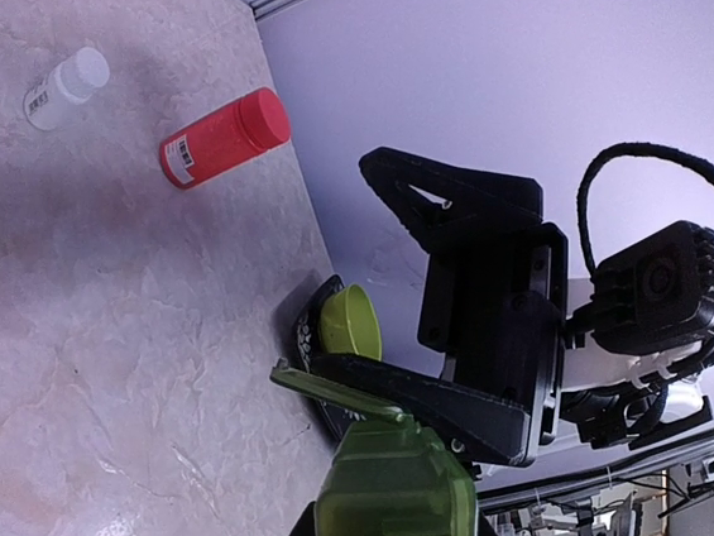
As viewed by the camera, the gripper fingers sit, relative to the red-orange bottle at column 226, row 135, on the right.
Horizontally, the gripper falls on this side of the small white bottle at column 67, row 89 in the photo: right
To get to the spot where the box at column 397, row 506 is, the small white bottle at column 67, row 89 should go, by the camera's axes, 19.1 centimeters right, 15.5 centimeters down and 13.7 centimeters back.
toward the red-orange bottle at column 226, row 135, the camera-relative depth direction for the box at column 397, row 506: farther
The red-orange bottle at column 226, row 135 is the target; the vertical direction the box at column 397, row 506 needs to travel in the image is up.
